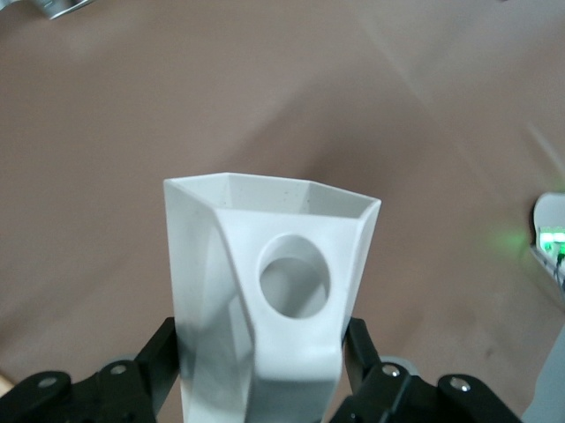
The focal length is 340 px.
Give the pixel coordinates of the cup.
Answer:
(264, 290)

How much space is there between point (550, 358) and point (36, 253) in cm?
106.6

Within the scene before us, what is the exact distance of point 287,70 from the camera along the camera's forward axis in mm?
647

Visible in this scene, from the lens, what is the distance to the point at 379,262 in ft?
2.19

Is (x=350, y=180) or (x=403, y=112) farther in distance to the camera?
(x=403, y=112)

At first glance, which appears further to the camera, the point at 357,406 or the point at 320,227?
the point at 320,227

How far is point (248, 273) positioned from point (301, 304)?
0.03m

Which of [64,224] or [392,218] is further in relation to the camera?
[392,218]

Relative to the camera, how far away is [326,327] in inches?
4.58

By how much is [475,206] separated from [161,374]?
808 mm

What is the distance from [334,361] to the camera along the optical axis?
0.367 ft

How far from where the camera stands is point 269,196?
0.20 m

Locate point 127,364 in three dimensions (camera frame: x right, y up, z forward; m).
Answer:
(-0.053, -0.050, 0.114)

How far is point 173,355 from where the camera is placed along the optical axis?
142 mm

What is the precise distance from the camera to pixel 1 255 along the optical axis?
46.1cm

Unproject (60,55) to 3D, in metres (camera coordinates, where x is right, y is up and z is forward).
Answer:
(-0.341, 0.242, 0.515)

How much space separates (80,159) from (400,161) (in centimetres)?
58.5

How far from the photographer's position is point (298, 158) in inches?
24.96
